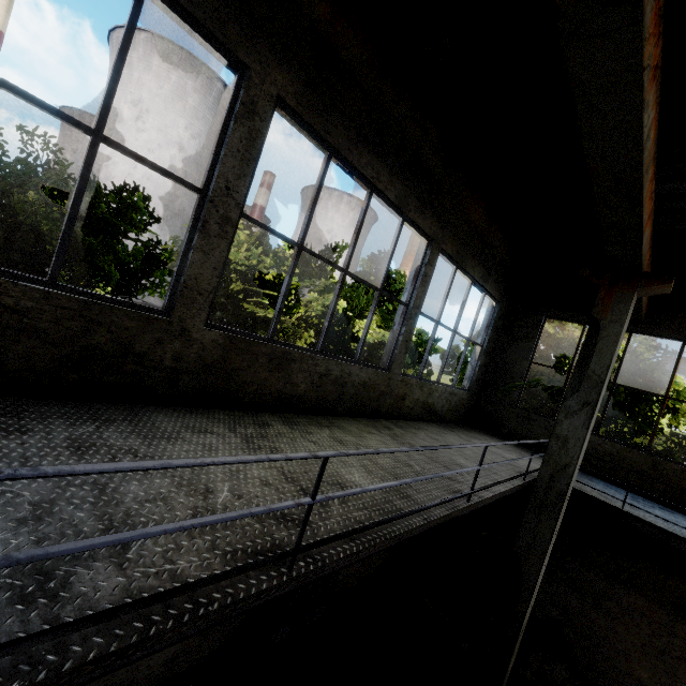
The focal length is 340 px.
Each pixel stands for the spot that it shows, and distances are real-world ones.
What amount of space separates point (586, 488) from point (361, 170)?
695 cm

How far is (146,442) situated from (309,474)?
4.55 ft

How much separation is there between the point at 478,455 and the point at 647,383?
21.8ft

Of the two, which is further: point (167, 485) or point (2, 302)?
point (2, 302)

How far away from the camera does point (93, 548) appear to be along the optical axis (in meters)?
1.08

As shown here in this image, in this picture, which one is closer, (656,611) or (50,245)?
(656,611)

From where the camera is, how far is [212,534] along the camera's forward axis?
76.3 inches

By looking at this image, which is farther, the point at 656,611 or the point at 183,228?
the point at 183,228

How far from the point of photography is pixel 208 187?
11.4ft

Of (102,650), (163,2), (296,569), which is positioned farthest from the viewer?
(163,2)

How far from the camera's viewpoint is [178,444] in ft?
9.48

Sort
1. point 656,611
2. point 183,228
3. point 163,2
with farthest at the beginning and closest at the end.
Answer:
point 183,228
point 656,611
point 163,2

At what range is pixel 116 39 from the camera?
193ft

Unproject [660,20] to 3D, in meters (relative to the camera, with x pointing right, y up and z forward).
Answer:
(2.26, 2.29, 2.44)

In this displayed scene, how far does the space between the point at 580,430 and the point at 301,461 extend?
480 cm

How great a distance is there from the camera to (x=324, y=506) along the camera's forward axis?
2.65 metres

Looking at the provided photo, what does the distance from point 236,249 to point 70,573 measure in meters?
9.57

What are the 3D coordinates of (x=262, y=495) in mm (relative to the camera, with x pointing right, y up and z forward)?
(-593, -1118, 2512)

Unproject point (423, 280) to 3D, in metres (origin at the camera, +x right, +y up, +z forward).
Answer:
(1.54, 1.20, 6.54)

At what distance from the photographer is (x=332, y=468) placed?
3439 mm

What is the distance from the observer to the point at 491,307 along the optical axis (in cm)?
962

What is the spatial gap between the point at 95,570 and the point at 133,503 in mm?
527

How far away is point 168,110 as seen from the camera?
59938 millimetres
